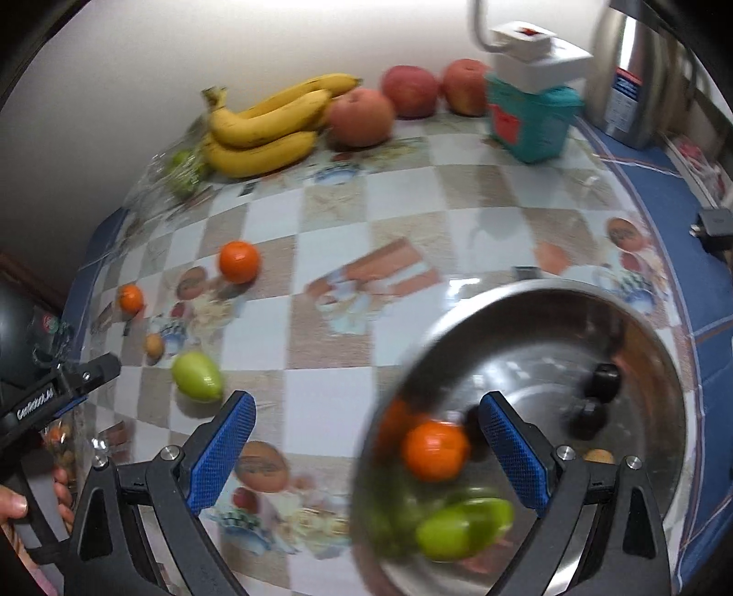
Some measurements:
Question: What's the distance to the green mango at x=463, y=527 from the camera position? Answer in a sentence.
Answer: The distance from the camera to the green mango at x=463, y=527 is 109 millimetres.

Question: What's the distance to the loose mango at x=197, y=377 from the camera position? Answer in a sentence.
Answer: The distance from the camera to the loose mango at x=197, y=377 is 181 millimetres.

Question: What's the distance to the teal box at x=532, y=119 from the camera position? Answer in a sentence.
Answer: The distance from the camera to the teal box at x=532, y=119 is 172 millimetres.

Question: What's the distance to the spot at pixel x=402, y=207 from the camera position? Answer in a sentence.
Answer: The distance from the camera to the spot at pixel x=402, y=207 is 228 millimetres.

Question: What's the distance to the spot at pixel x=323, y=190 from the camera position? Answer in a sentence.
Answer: The distance from the camera to the spot at pixel x=323, y=190 is 257 millimetres.

